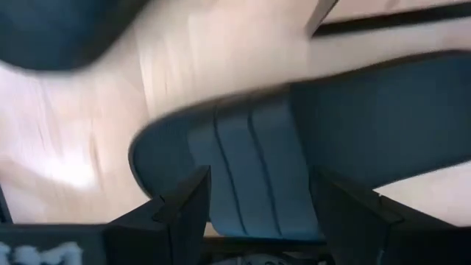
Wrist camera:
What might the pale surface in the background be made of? Wood or a wood-look laminate
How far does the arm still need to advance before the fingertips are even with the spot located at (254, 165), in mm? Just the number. 38
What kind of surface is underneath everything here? It is a pale, light wood-toned surface that looks like a floor or tabletop.
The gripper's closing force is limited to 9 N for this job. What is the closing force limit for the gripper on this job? The closing force is limited to 9 N.
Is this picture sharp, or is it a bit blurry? It is rather blurry, with soft edges throughout.
